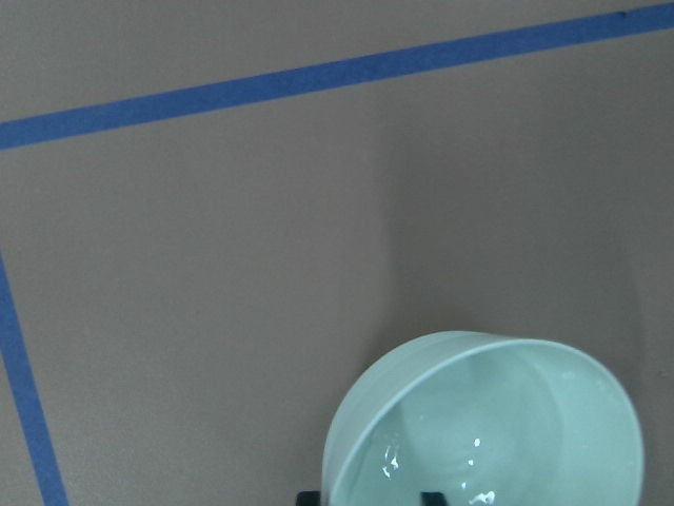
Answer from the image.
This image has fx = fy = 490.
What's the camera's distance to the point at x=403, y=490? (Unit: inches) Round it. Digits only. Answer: 8
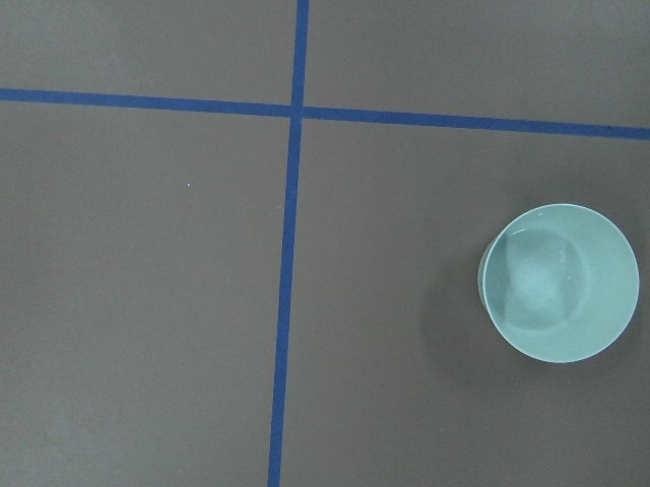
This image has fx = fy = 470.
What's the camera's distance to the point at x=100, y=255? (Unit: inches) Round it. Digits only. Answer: 16
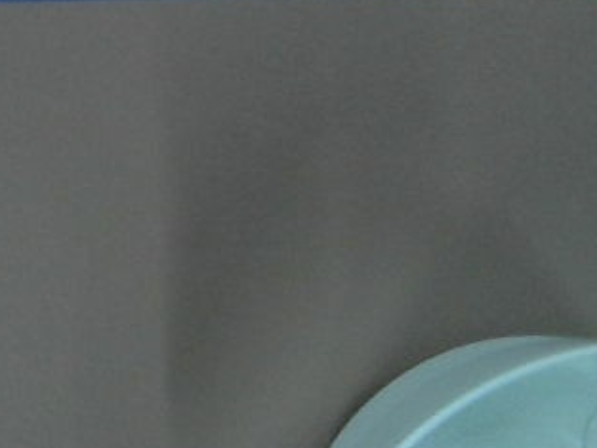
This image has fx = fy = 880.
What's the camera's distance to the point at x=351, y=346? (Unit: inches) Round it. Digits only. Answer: 8
